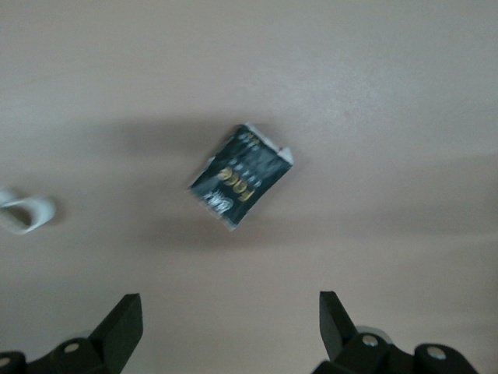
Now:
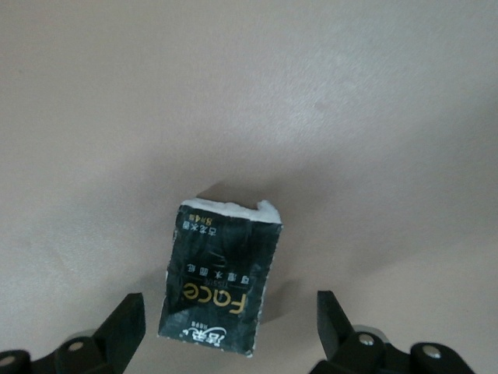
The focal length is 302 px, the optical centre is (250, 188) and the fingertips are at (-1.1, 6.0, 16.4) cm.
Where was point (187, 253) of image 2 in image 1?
[234, 152]
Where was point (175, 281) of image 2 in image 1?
[217, 165]
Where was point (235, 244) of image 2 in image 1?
[264, 162]
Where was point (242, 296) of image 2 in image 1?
[251, 192]
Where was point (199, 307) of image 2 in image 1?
[224, 185]
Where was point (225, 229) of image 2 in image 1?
[263, 151]
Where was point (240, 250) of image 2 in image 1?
[264, 167]
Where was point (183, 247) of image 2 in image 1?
[232, 148]
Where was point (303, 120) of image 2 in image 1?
[333, 115]
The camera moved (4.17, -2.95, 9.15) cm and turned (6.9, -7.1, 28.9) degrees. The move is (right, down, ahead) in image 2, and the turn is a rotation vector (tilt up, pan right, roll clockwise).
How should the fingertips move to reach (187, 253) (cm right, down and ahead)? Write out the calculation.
In image 1: (234, 152)
Lens distortion: small
Without the rotation = (234, 152) rotated by (-6.9, 7.1, -28.9) degrees = (264, 190)
Parallax in x = 264 - 187 = 77 px
Pixels from centre = 264 - 250 = 14 px
Depth = (focal length × move right - pixels from centre × move ahead) / parallax = (302 × 4.17 - 14 × 9.15) / 77 = (1259.34 - 128.1) / 77 = 1131.24 / 77 = 14.7 cm
Right of the camera = (x - centre x) × depth / focal length = (187 - 250) × 14.7 / 302 = -3.1 cm
Down from the camera = (y - centre y) × depth / focal length = (253 - 188) × 14.7 / 302 = 3.2 cm
Offset = (right, down, depth) - fingertips = (-3.1, 3.2, 14.7) - (-1.1, 6.0, 16.4) = (-2.0, -2.8, -1.7) cm
Between the fingers? no
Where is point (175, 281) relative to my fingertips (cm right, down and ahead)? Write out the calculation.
In image 1: (217, 165)
Lens distortion: small
Without the rotation = (217, 165) rotated by (-6.9, 7.1, -28.9) degrees = (255, 209)
Parallax in x = 255 - 175 = 80 px
Pixels from centre = 255 - 250 = 5 px
Depth = (focal length × move right - pixels from centre × move ahead) / parallax = (302 × 4.17 - 5 × 9.15) / 80 = (1259.34 - 45.75) / 80 = 1213.59 / 80 = 15.2 cm
Right of the camera = (x - centre x) × depth / focal length = (175 - 250) × 15.2 / 302 = -3.8 cm
Down from the camera = (y - centre y) × depth / focal length = (281 - 188) × 15.2 / 302 = 4.7 cm
Offset = (right, down, depth) - fingertips = (-3.8, 4.7, 15.2) - (-1.1, 6.0, 16.4) = (-2.7, -1.3, -1.2) cm
Between the fingers? maybe
